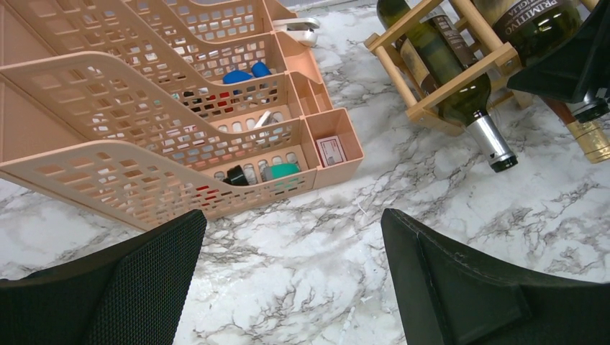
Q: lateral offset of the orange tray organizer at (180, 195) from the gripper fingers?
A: About 137 millimetres left.
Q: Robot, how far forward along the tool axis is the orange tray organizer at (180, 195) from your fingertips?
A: The orange tray organizer at (180, 195) is 130 millimetres ahead.
